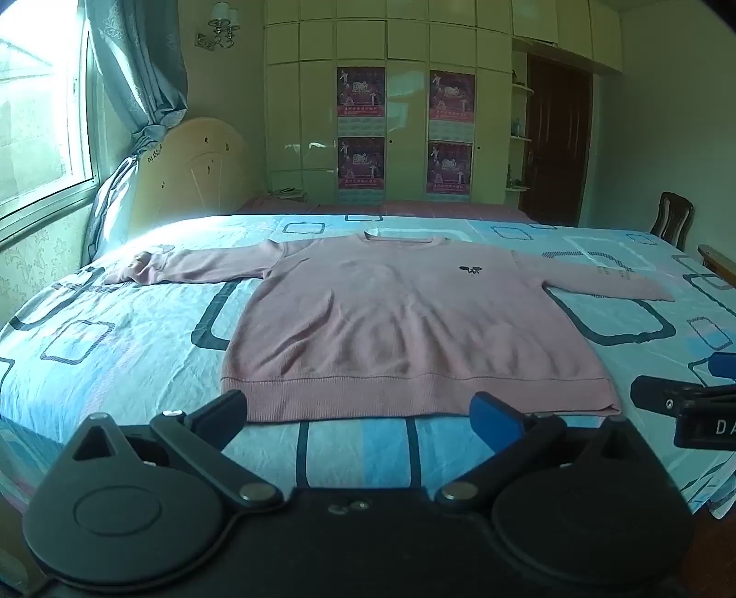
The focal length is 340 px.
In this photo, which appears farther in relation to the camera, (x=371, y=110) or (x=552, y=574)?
(x=371, y=110)

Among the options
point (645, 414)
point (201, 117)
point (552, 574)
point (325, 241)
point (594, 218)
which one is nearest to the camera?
point (552, 574)

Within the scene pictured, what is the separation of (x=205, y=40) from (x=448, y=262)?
5.987 ft

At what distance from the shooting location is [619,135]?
2.39 meters

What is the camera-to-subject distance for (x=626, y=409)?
30.0 centimetres

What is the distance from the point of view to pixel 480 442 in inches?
11.45

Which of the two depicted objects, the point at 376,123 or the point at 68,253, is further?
the point at 376,123

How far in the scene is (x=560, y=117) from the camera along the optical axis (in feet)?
9.04

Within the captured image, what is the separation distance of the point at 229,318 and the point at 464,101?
9.244 feet

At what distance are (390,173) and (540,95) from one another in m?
1.92

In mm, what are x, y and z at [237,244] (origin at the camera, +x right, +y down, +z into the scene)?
(-287, -157, 754)

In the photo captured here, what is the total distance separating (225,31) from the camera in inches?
50.83

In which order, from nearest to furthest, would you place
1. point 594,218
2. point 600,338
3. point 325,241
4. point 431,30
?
point 600,338
point 325,241
point 431,30
point 594,218

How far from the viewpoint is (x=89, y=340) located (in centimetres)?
38.5

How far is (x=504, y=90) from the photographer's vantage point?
7.548ft

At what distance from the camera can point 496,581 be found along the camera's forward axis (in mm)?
37

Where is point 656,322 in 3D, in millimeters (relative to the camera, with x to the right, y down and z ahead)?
(552, 19, 464)

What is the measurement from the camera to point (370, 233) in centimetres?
84.5

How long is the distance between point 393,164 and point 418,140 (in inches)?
11.92

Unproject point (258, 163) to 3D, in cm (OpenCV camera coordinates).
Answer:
(-82.8, -120.3, 249.3)

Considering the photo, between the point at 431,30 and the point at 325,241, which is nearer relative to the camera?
the point at 325,241

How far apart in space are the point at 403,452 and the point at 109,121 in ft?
4.50

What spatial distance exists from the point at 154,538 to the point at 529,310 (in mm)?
550
